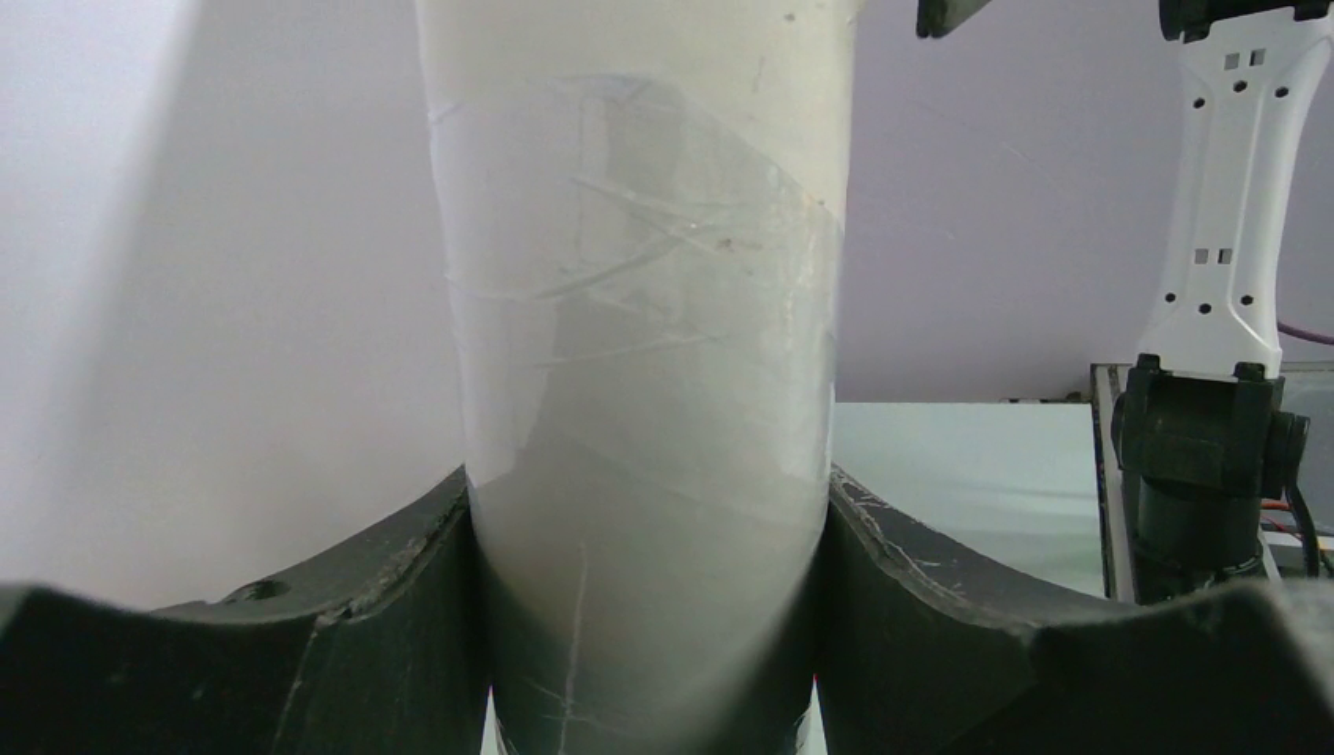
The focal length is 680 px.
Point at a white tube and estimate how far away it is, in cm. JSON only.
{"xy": [641, 118], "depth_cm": 7.4}
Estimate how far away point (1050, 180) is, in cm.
66.5
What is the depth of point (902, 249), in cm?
75.6
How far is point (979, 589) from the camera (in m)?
0.073
